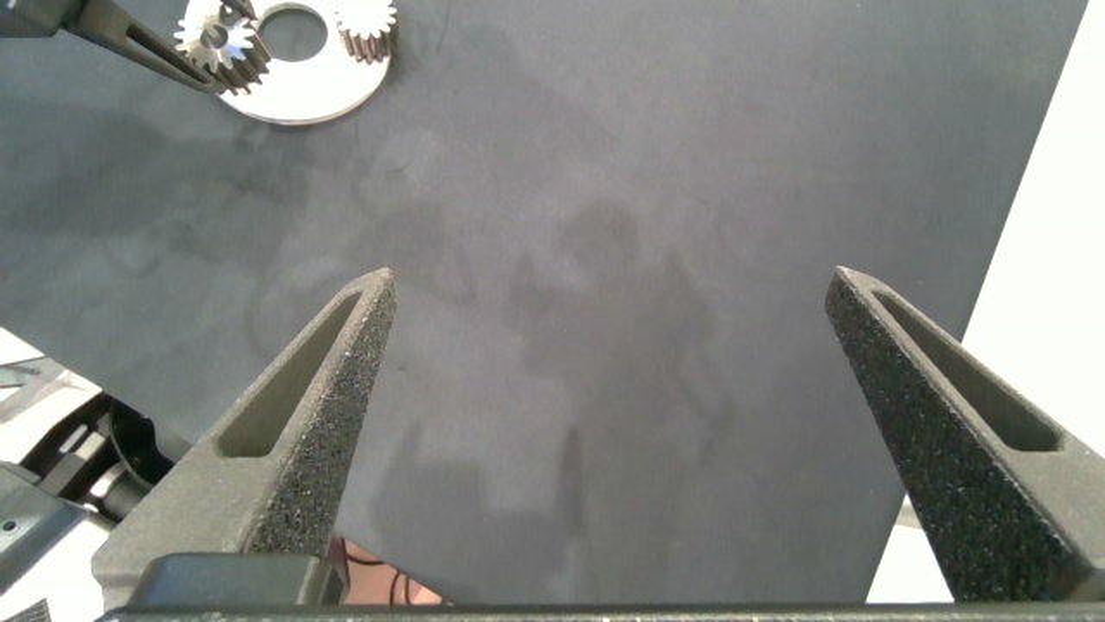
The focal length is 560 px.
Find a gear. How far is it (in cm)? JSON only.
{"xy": [366, 28], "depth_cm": 38.3}
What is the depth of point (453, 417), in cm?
37.1
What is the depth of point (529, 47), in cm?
43.7
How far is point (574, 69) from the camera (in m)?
0.440
